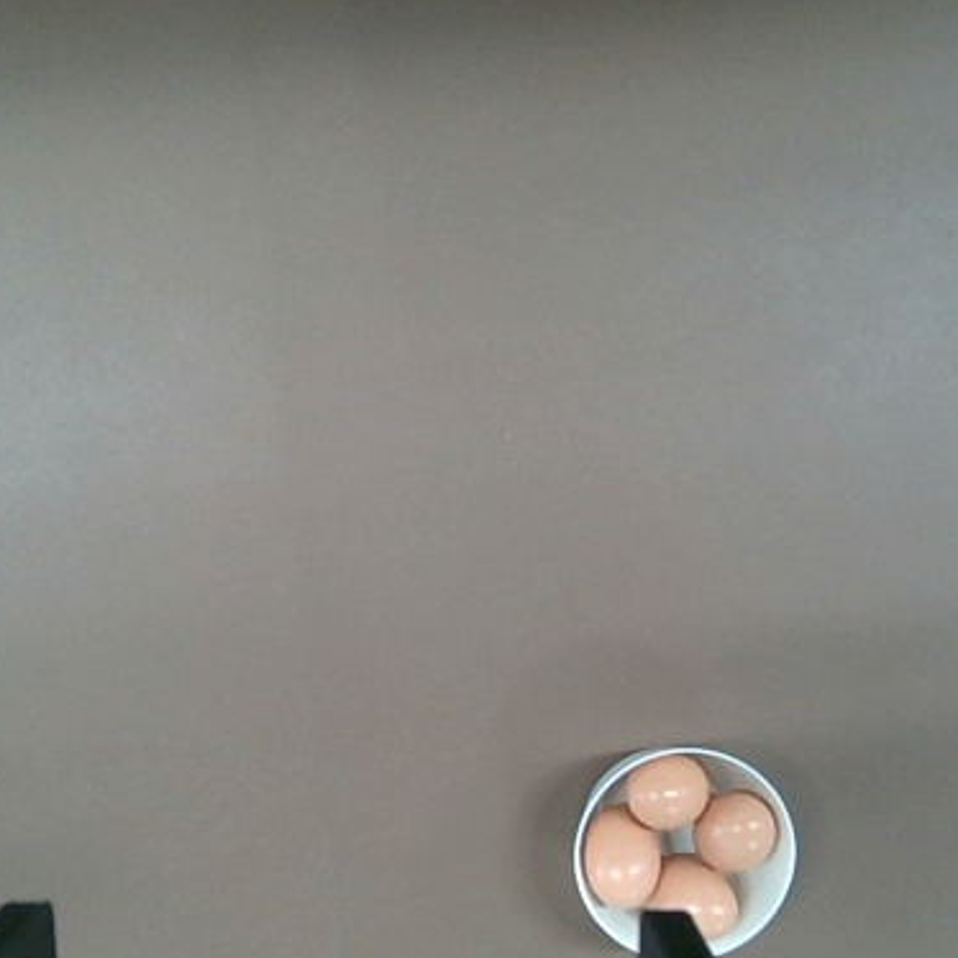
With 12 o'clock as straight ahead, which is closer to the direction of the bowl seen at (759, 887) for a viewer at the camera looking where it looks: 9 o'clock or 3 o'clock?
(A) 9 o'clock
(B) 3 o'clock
B
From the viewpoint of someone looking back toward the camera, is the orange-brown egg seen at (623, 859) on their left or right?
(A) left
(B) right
A
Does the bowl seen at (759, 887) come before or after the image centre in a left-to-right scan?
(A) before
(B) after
B
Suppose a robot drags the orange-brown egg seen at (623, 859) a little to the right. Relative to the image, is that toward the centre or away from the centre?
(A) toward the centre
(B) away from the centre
B
